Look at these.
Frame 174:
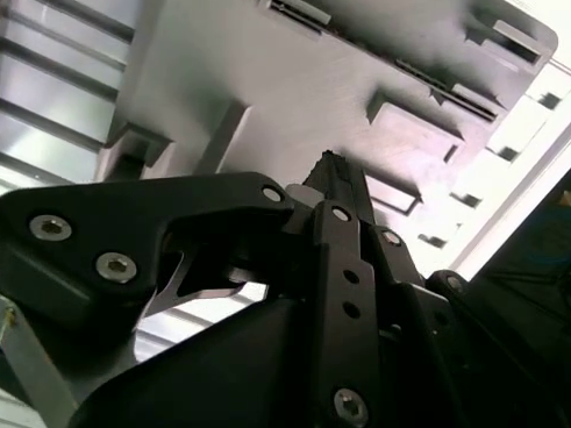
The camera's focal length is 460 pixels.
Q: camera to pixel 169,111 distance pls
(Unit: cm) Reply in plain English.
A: Relative to the camera, pixel 169,111 sits at a depth of 28.7 centimeters.
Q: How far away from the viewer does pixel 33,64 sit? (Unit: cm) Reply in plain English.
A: By my estimate, pixel 33,64 is 28.4 centimeters from the camera.
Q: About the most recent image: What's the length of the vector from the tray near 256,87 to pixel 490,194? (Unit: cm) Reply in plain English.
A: Pixel 490,194 lies at a distance from the tray near 256,87 of about 17.1 centimeters.
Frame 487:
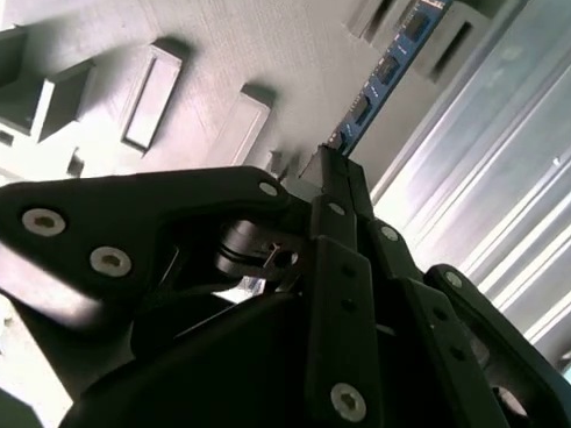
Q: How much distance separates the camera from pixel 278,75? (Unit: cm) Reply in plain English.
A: Pixel 278,75 appears at a camera distance of 23.2 centimeters.
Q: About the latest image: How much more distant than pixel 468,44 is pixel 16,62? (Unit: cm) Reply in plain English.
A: The offset in depth of pixel 16,62 relative to pixel 468,44 is 3.3 centimeters.
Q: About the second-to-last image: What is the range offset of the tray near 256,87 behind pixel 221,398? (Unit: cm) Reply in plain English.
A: Depth-wise, the tray near 256,87 exceeds pixel 221,398 by 20.7 centimeters.
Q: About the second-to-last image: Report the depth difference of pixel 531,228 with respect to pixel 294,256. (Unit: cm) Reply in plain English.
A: From the viewpoint, pixel 531,228 is farther than pixel 294,256 by approximately 109.0 centimeters.
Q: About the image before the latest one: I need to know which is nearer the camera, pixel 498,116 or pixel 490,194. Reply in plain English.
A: From the camera's viewpoint, the closer of pixel 498,116 and pixel 490,194 is pixel 498,116.
